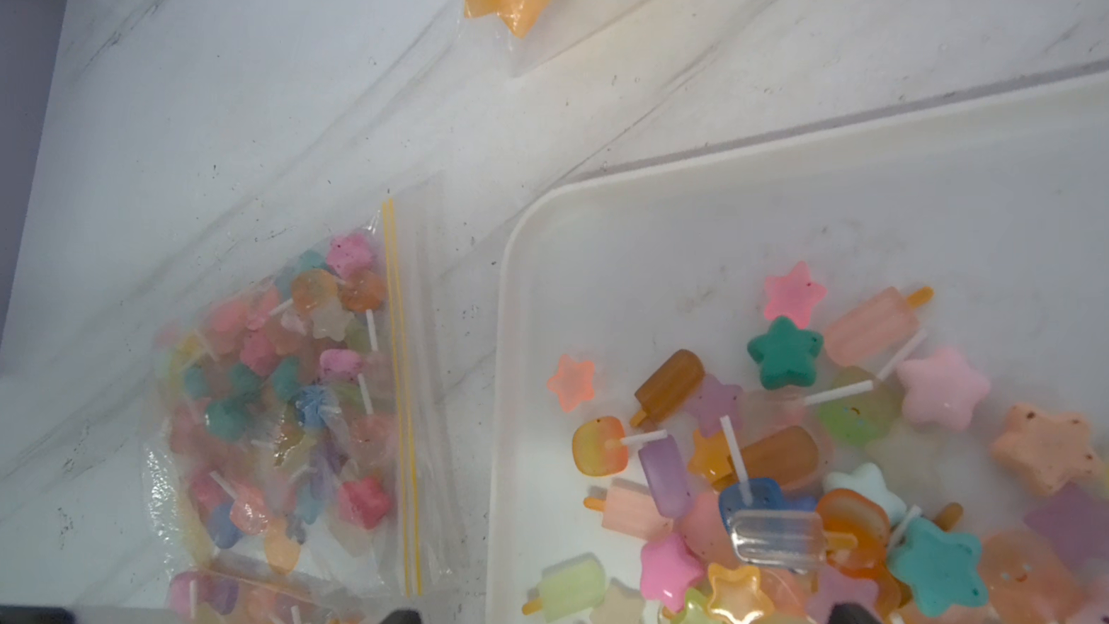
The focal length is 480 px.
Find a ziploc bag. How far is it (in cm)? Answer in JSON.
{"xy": [294, 470], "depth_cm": 24.2}
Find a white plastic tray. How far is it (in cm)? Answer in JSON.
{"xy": [1093, 210], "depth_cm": 14.2}
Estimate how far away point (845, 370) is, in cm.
16.1
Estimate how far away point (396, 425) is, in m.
0.23
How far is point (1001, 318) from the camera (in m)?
0.15
